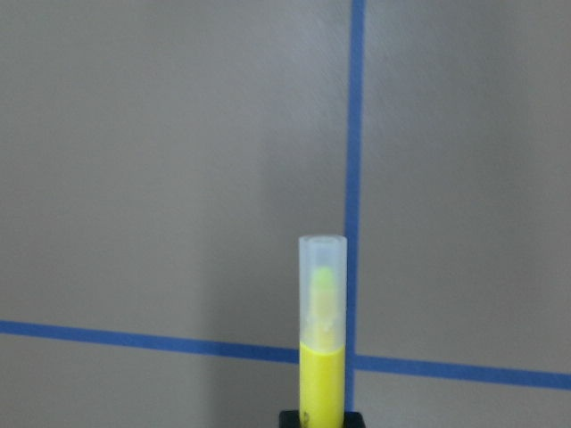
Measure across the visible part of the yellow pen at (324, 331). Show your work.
True size ≈ 1.5 cm
Edges: (300, 331), (344, 331)
Size in the image = 344 - 300 = 44 px
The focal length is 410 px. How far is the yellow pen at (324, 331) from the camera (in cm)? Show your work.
Distance from the camera = focal length * true size / size in the image = 410 * 1.5 / 44 = 14.0 cm
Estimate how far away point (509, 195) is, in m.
0.273
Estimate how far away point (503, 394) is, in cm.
26.4
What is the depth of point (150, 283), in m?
0.307
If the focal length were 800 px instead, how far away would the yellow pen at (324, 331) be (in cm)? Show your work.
Distance from the camera = focal length * true size / size in the image = 800 * 1.5 / 44 = 27.3 cm
